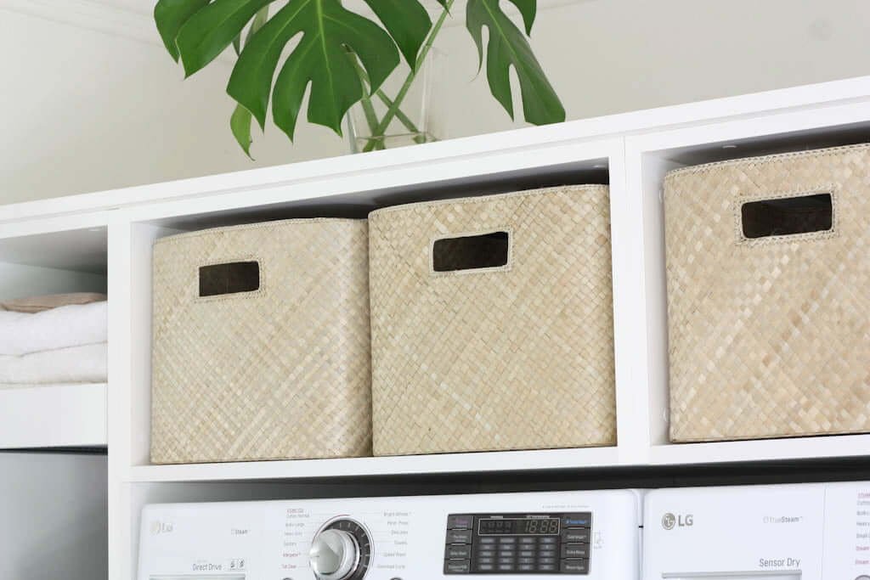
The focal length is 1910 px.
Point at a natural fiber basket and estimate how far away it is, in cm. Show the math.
Location: (494, 323)
Opposite edges: (447, 451), (539, 190)
Size in the image = sqrt((539 - 447)^2 + (451 - 190)^2) = 277 px
Actual size: about 34.8 cm
Depth = focal length * actual size / size in the image = 1910 * 34.8 / 277 = 240.0 cm
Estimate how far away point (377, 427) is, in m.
2.499
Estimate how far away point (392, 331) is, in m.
2.489
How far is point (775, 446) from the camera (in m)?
2.226
